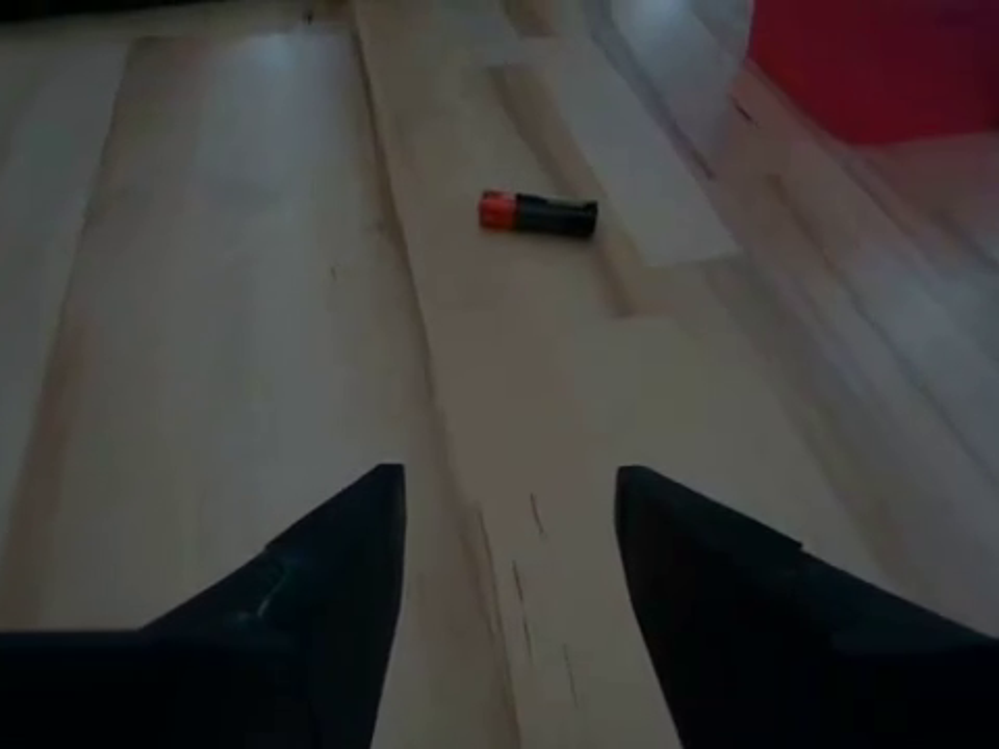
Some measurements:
Measure how far the black-and-copper battery is from the gripper's fingertips. [inches]
7.5in.
